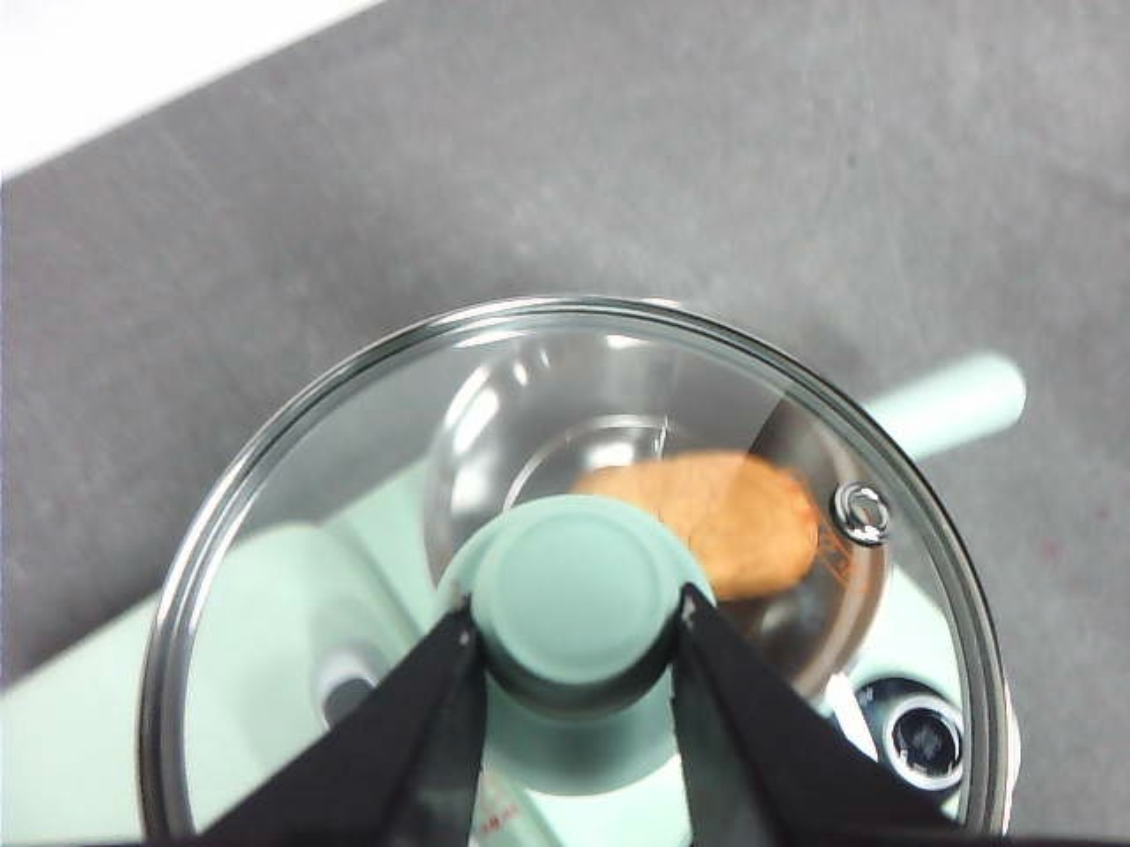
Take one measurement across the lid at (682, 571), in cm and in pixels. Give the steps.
Real size ≈ 15.7 cm
Opposite edges: (172, 571), (971, 571)
Size in the image = 971 - 172 = 799 px
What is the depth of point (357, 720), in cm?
8.5
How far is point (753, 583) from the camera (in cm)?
17.1
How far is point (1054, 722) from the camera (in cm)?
38.1
